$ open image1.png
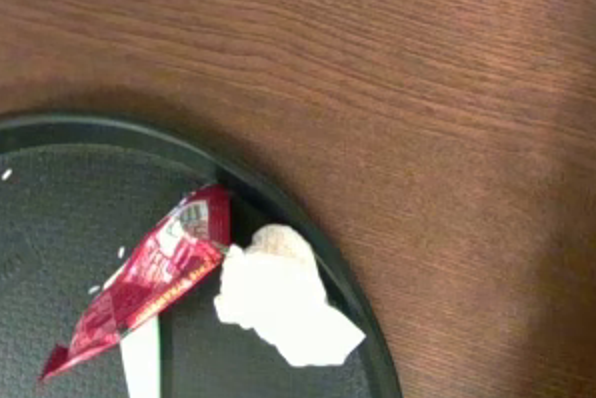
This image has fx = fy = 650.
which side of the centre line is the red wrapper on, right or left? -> left
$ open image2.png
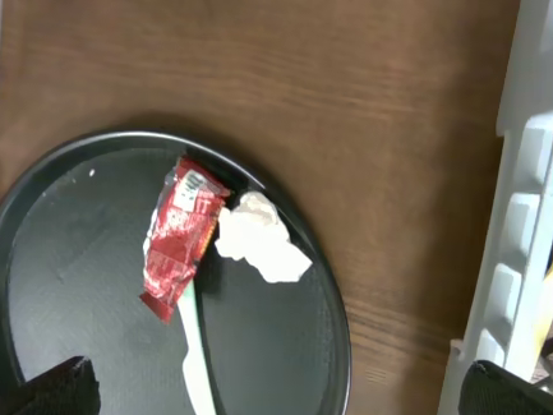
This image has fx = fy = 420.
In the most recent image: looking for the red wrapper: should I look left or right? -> left
